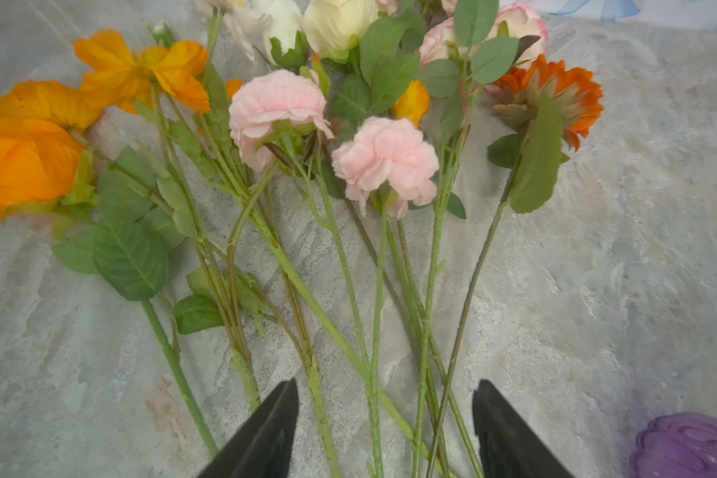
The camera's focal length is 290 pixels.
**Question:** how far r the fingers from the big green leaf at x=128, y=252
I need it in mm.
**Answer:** Around 215mm to the big green leaf at x=128, y=252.

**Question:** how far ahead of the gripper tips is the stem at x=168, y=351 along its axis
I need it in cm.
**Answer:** I'd say 8.5cm.

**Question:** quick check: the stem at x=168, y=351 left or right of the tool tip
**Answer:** Hmm, left.

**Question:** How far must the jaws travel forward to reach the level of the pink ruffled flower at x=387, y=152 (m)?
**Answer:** 0.136m more.

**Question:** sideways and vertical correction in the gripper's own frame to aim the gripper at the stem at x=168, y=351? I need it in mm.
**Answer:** It's 151mm to the left and 73mm down.

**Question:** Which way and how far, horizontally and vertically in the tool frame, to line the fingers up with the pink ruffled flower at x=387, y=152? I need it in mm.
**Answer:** Move 4mm to the right and 45mm up.

